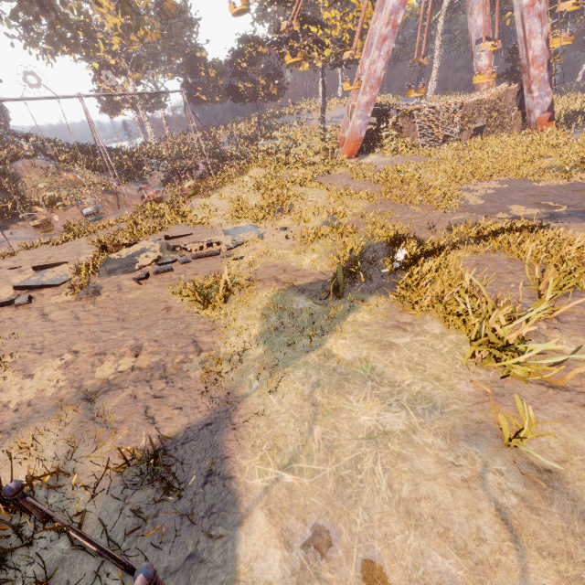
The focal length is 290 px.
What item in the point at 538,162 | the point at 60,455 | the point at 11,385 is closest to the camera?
the point at 60,455

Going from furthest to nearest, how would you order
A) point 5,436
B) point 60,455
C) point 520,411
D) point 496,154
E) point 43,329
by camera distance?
point 496,154, point 43,329, point 5,436, point 60,455, point 520,411

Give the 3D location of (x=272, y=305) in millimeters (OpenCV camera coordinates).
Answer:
(-481, 325, 7164)

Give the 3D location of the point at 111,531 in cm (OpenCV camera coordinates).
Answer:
(-214, 282, 345)

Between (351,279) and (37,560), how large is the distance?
716 centimetres

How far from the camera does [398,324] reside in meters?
6.06

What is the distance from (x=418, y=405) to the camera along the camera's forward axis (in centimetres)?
442

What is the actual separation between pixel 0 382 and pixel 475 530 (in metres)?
8.08

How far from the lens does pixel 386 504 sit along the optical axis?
343 cm

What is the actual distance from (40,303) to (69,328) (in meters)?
3.11

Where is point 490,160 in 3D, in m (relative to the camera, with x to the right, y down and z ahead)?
(12.53, -8.36, 18.52)

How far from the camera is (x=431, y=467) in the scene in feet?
12.1

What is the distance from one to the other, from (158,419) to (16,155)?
26.5 meters

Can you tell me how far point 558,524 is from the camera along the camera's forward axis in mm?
3121

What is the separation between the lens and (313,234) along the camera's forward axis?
10.2m

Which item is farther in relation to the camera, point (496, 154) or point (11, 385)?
point (496, 154)

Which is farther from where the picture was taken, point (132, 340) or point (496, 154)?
point (496, 154)

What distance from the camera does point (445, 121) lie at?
2378cm

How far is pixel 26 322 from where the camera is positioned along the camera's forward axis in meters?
8.21

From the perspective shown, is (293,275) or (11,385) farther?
(293,275)

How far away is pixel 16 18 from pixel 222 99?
1014 inches

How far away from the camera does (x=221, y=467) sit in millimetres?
3941

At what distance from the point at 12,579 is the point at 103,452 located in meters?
1.38
